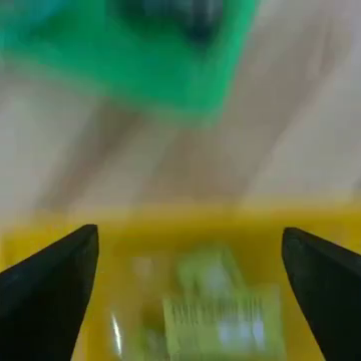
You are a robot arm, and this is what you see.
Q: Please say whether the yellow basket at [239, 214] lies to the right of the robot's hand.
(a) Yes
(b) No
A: a
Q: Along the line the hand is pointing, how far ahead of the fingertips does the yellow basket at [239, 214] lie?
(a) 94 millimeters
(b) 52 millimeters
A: b
